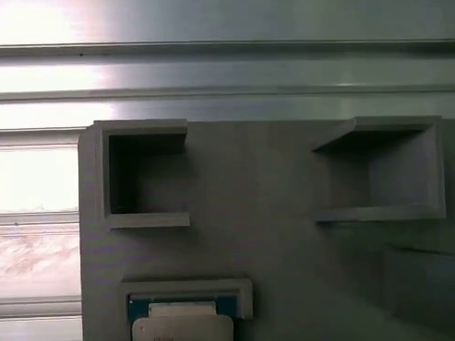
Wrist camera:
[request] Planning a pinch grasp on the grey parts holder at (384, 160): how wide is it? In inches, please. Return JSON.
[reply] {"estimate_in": 1.8}
